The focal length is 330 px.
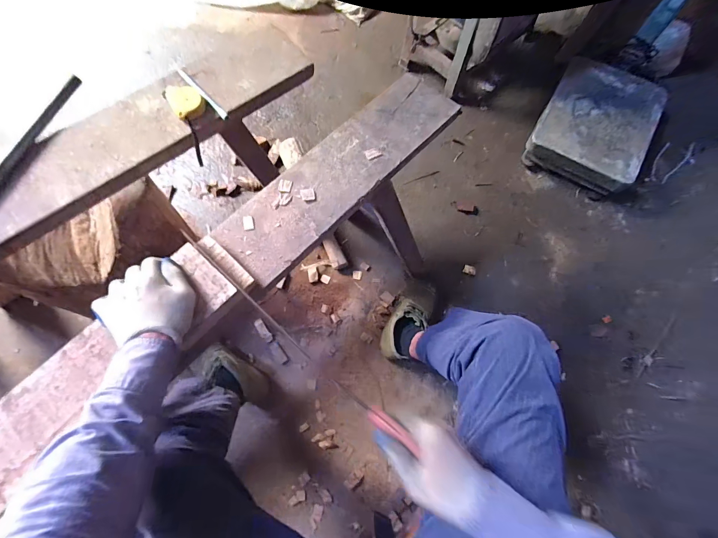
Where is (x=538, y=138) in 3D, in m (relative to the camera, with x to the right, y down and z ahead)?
(0.545, -0.397, 1.019)

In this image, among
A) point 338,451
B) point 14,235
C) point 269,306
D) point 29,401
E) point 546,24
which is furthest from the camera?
point 546,24

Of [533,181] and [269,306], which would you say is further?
[533,181]

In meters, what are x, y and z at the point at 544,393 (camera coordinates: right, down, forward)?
(0.238, 0.160, 0.431)

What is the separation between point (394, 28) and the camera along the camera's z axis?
1306mm

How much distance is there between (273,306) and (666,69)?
1.540 m

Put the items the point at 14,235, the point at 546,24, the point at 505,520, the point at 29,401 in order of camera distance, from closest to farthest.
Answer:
the point at 505,520
the point at 29,401
the point at 14,235
the point at 546,24

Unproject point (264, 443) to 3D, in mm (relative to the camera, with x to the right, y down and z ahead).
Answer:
(-237, 437, 840)

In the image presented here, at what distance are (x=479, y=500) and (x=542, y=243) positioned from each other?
0.868 meters

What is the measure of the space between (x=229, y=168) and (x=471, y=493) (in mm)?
1118

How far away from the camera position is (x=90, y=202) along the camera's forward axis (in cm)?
56.0

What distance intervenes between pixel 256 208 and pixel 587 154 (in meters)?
1.003

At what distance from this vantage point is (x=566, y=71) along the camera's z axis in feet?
3.801

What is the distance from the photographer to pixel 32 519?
0.253m

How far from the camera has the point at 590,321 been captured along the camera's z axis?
106.9 cm

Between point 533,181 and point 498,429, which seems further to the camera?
point 533,181

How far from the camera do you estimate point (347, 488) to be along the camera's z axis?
0.811 meters

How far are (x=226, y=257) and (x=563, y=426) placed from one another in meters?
0.516

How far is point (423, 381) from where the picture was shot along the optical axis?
2.899 ft

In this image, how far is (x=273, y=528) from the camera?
1.472 feet

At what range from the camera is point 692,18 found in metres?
1.077

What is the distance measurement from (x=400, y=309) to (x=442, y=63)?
0.884 meters

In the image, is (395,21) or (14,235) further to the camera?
(395,21)
